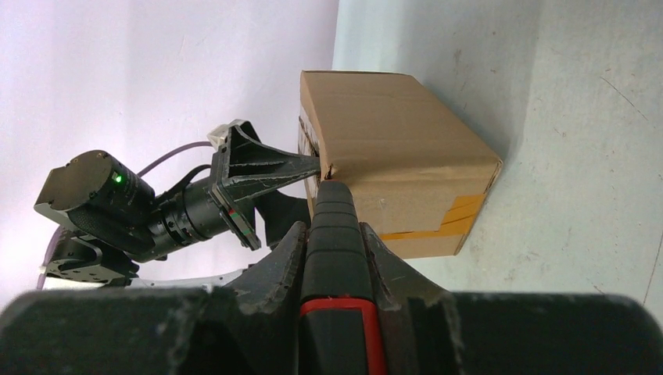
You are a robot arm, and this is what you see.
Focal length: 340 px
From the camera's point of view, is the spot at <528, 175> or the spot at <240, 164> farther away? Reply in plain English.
For the spot at <240, 164> versus the spot at <528, 175>, the deeper object is the spot at <240, 164>.
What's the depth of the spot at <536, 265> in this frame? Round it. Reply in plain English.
From the viewpoint of this photo, the spot at <536, 265> is 0.20 metres away.
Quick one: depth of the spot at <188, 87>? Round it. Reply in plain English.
The image puts the spot at <188, 87> at a depth of 0.75 metres.
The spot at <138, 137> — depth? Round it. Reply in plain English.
The spot at <138, 137> lies at roughly 0.74 metres from the camera.
